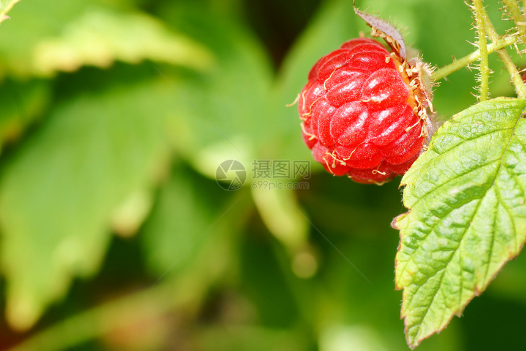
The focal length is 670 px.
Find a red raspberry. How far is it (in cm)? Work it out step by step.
Location: (362, 113)
Edges: (344, 43), (380, 182)
Span in the image = √((380 - 344)² + (182 - 43)²) = 144 px
Real span ≈ 1.7 cm
Distance from the camera = focal length × real span / span in the image = 670 × 1.7 / 144 = 7.9 cm
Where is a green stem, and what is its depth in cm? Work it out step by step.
Location: (472, 57)
Edges: (431, 78), (515, 37)
Span in the image = √((515 - 431)² + (78 - 37)²) = 93 px
Real span ≈ 1.0 cm
Distance from the camera = focal length × real span / span in the image = 670 × 1.0 / 93 = 7.2 cm
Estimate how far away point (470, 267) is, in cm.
6.9
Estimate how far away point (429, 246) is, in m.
0.07
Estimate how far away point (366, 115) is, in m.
0.08
